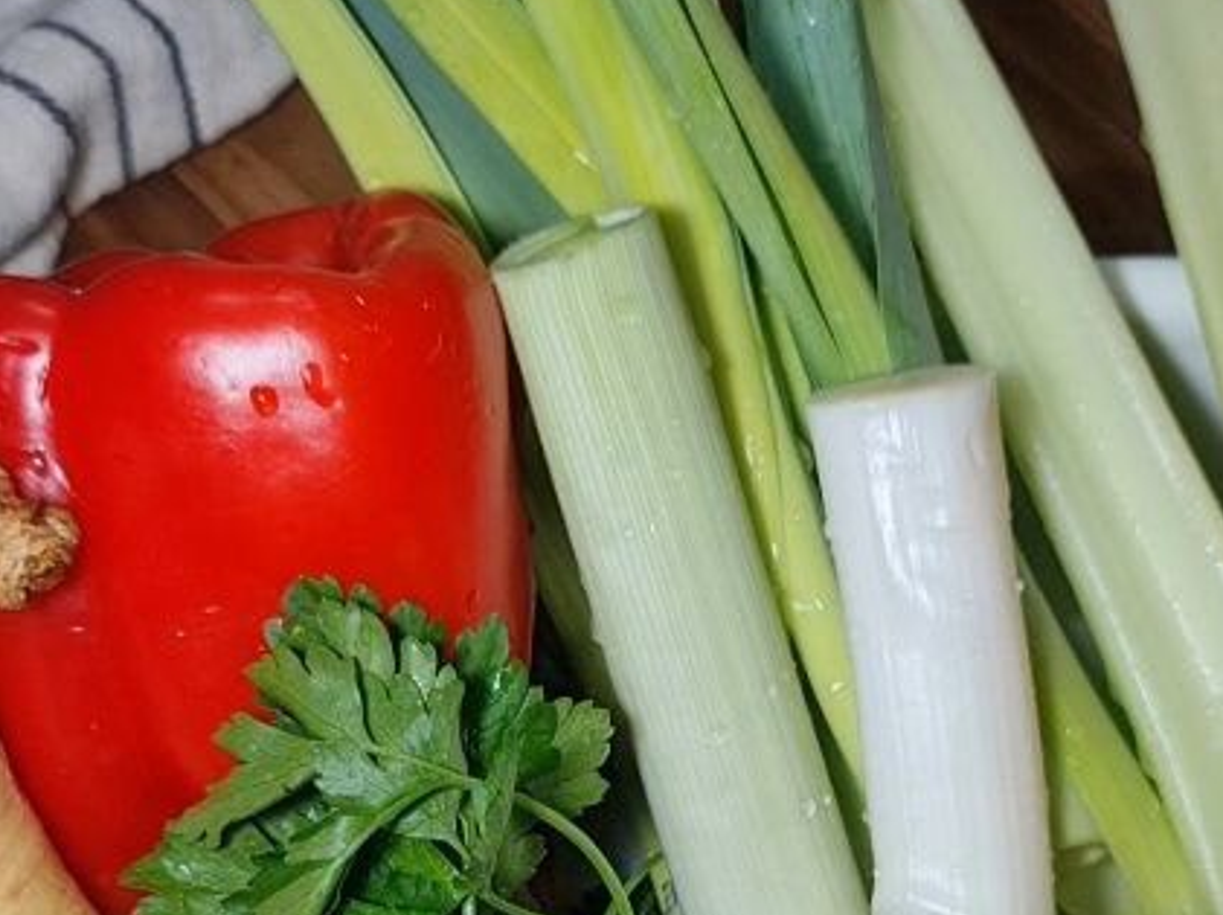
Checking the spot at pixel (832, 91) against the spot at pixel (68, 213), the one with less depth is the spot at pixel (832, 91).
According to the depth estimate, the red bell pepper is 0.64 m from the camera.
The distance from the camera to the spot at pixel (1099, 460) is 0.66 m.
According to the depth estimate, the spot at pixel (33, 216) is 0.76 m from the camera.
